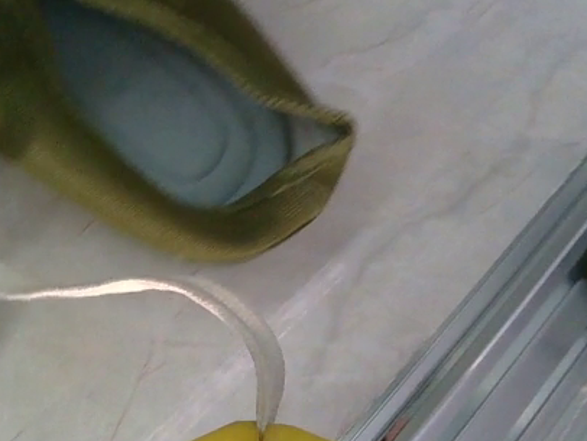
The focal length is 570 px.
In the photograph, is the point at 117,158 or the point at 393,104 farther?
the point at 393,104

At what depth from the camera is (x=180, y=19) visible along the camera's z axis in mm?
159

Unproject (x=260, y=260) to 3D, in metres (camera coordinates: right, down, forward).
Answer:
(-0.013, 0.016, 0.220)

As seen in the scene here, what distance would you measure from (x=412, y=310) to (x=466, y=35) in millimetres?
130

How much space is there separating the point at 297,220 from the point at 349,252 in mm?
77

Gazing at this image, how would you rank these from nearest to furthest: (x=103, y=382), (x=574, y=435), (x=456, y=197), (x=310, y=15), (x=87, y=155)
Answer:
(x=87, y=155), (x=103, y=382), (x=310, y=15), (x=456, y=197), (x=574, y=435)

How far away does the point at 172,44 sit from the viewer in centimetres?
19.7

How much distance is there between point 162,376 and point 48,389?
3.9 centimetres

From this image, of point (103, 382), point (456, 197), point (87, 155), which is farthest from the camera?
point (456, 197)

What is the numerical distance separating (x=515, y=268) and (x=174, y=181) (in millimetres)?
172

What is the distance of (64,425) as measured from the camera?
0.186 m

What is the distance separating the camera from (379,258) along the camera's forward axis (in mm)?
244

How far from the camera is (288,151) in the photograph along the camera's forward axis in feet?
0.667

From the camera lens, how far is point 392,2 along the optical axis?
254 mm

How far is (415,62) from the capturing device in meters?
0.258

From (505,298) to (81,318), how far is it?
19.1 cm

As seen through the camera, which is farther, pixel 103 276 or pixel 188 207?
pixel 103 276

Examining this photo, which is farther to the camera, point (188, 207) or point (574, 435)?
point (574, 435)

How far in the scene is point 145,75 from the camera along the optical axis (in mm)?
195

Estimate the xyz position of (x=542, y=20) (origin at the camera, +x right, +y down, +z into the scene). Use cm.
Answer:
(12.4, -10.0, 29.4)

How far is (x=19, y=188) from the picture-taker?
0.604ft

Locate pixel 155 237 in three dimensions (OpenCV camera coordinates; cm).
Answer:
(-4.0, 0.5, 16.1)
